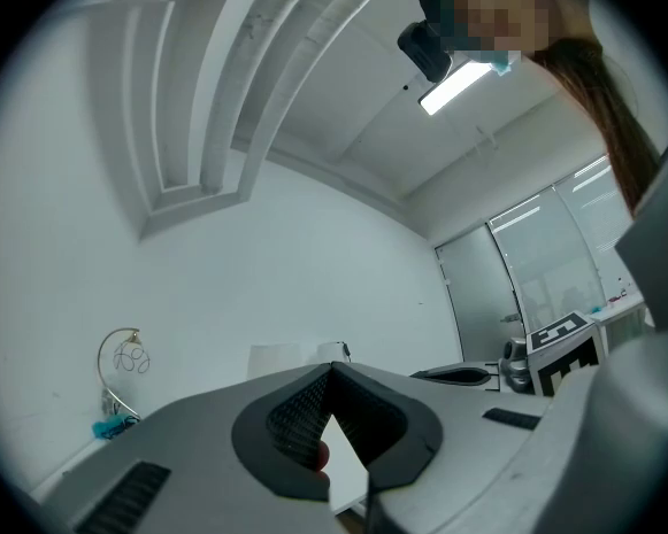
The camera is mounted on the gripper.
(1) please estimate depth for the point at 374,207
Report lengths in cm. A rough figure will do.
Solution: Measured from the camera, the point at 374,207 is 206 cm away.
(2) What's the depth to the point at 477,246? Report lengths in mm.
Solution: The point at 477,246 is at a depth of 2133 mm.
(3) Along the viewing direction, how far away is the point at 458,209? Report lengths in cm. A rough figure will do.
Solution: The point at 458,209 has a depth from the camera of 221 cm.
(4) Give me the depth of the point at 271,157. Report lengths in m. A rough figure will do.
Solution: The camera is separated from the point at 271,157 by 1.38 m.
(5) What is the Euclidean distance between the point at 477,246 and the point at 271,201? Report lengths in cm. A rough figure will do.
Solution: A straight line from the point at 477,246 to the point at 271,201 would be 273 cm long.
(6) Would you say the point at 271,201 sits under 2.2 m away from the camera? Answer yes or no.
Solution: Yes.
